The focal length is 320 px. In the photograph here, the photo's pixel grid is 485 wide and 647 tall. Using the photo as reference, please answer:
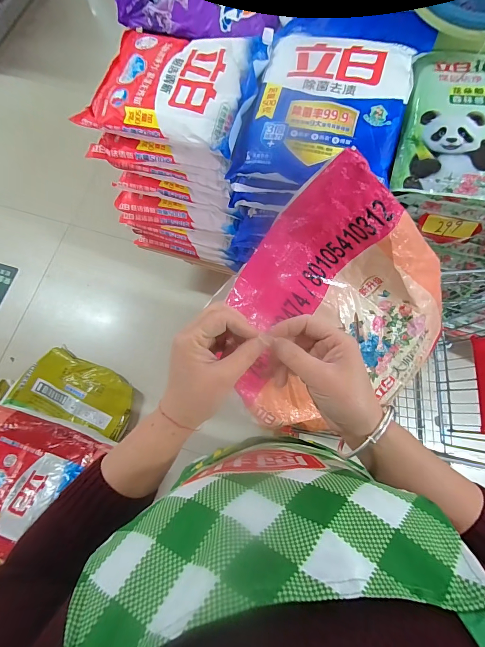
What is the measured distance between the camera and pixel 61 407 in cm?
124.6

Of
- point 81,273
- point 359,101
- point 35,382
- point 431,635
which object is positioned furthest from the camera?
point 81,273

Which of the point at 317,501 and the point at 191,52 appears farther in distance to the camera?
the point at 191,52

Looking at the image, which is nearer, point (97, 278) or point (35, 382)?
point (35, 382)

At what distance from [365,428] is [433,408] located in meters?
0.780

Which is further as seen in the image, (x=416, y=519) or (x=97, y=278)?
(x=97, y=278)

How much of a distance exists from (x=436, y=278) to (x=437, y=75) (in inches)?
19.63

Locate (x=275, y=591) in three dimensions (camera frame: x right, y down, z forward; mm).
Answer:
(16, 131, 155)

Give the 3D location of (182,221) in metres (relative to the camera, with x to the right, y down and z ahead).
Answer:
(-0.192, -0.327, 1.023)

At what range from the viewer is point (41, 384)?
127.2 centimetres

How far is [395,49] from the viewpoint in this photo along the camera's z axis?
679 millimetres

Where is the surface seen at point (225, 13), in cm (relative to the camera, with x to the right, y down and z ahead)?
(-4.0, -75.3, 77.5)

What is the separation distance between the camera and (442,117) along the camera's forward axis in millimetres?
652

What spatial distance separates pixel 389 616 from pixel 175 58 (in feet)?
3.322

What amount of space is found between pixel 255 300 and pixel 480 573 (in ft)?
1.279

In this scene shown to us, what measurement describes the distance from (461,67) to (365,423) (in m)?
0.856

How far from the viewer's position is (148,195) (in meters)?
0.970

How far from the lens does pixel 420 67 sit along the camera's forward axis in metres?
0.716

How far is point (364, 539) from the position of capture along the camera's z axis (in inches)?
7.35

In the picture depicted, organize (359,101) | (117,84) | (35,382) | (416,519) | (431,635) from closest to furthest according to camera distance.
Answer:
(431,635) → (416,519) → (359,101) → (117,84) → (35,382)

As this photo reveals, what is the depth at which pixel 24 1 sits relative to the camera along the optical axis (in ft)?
5.927

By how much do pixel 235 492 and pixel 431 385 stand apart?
0.882m

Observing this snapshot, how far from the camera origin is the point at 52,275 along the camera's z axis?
1440 mm
